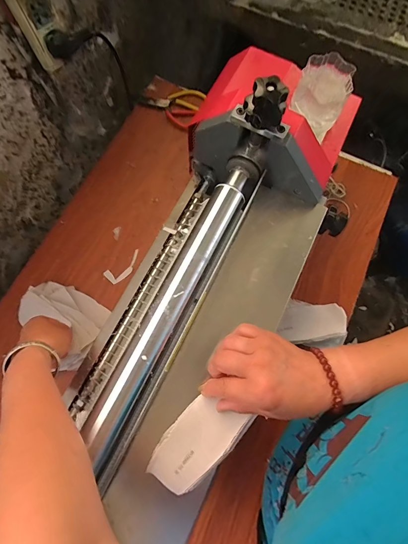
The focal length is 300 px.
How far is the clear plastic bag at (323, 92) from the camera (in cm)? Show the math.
Opposite edges: (354, 66), (316, 138)
Physical span ≈ 11.9 cm
Apparent span = √((354 − 316)² + (138 − 66)²) = 81 px
Distance from the camera = focal length × physical span ÷ apparent span = 300 × 11.9 ÷ 81 = 44.1 cm
